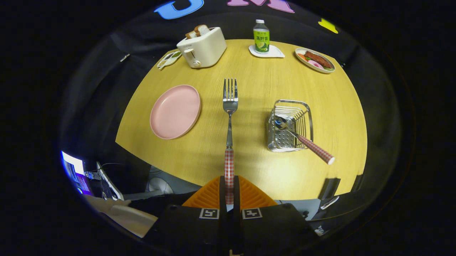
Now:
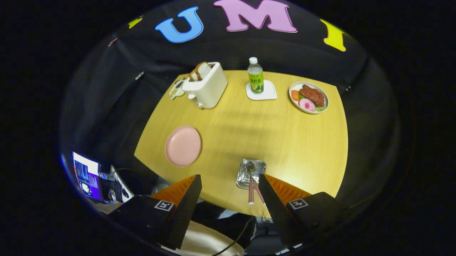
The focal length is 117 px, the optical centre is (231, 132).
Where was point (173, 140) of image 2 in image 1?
[162, 106]
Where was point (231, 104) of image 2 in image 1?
[234, 62]
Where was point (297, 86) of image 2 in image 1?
[301, 51]
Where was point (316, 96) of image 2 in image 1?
[322, 59]
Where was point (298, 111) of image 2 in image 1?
[309, 69]
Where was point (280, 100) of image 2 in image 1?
[288, 59]
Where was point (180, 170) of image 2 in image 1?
[172, 143]
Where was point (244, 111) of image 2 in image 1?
[251, 67]
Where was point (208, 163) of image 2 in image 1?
[213, 127]
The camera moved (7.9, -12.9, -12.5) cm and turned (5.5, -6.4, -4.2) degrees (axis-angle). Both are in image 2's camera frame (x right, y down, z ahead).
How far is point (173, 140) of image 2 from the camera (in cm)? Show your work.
In image 1: (162, 106)
Lens distortion: too large to triangulate
Depth by eye ≈ 52.6 cm
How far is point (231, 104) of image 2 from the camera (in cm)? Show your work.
In image 1: (234, 62)
Lens distortion: too large to triangulate
Depth by eye ≈ 53.9 cm
